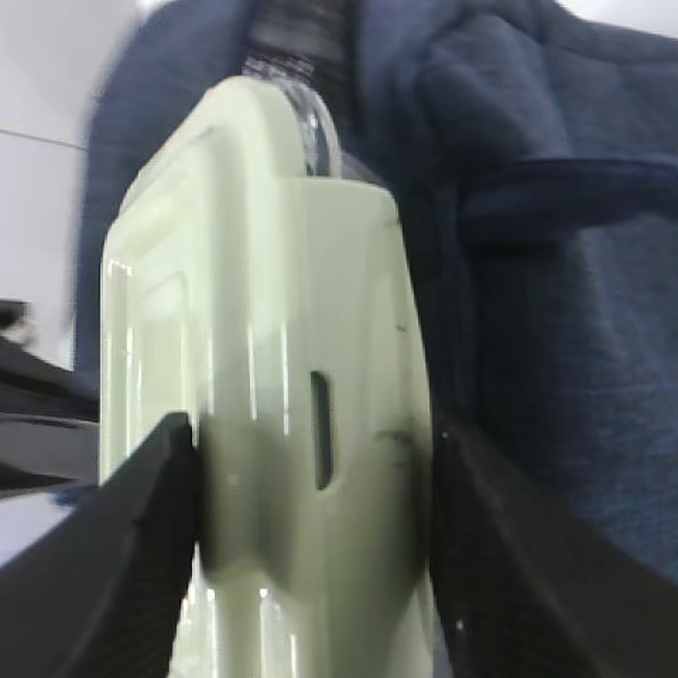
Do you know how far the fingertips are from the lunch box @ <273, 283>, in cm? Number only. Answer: 3.6
